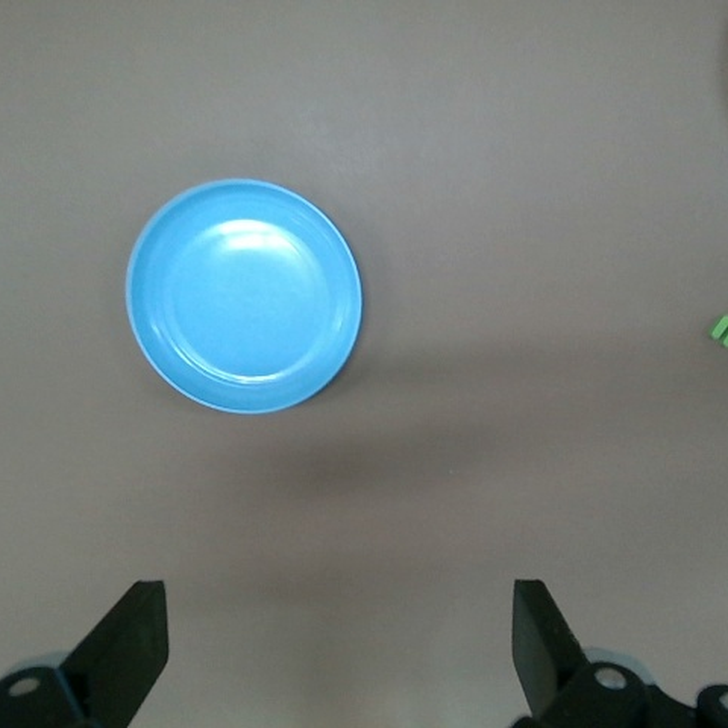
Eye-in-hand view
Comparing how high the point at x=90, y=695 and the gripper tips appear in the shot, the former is lower.
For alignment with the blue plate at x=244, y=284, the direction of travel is left.
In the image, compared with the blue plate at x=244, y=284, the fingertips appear lower.
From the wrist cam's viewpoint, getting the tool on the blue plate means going up.
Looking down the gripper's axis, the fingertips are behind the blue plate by 35.4 cm.
